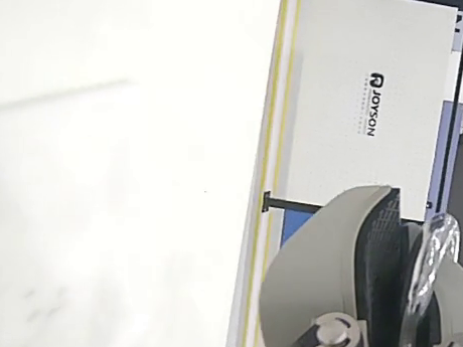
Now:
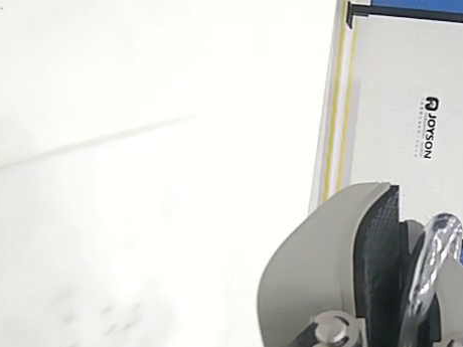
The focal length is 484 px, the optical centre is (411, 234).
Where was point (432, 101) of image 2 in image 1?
[377, 77]
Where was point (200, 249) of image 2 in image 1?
[136, 226]
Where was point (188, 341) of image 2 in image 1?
[122, 323]
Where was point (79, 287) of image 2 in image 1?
[0, 266]
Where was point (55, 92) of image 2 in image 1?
out of view
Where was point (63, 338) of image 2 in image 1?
out of view
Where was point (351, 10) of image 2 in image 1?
out of view
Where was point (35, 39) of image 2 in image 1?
out of view
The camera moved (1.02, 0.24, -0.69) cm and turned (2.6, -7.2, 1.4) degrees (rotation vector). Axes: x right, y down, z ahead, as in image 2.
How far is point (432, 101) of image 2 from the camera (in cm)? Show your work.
Same point in image 1: (377, 77)
Lens distortion: small
With the camera's turn undone = (377, 77) rotated by (-2.6, 7.2, -1.4) degrees = (434, 101)
Disparity in x = 434 - 432 = 2 px, too small to triangulate
Depth by eye ≈ 306.5 cm
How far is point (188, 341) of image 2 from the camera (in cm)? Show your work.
Same point in image 1: (122, 323)
Lens distortion: too large to triangulate
Depth by eye ≈ 37.9 cm
